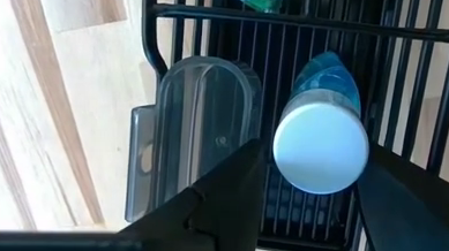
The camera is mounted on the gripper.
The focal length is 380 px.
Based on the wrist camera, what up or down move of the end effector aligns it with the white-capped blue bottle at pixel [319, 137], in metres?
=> 0.017 metres up.
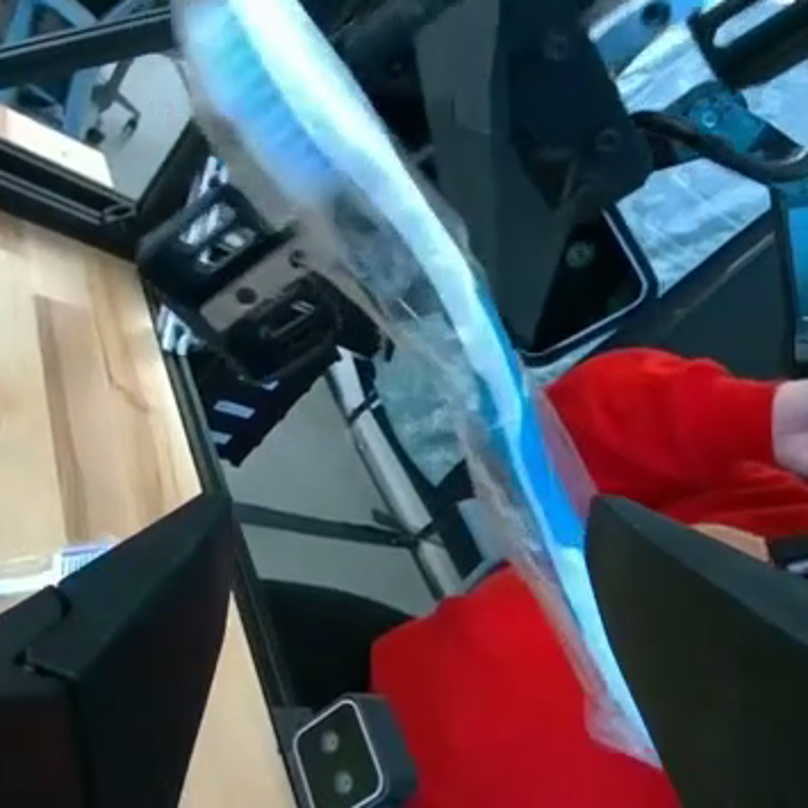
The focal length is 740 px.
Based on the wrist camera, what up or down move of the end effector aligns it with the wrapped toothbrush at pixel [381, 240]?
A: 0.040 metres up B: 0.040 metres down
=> A
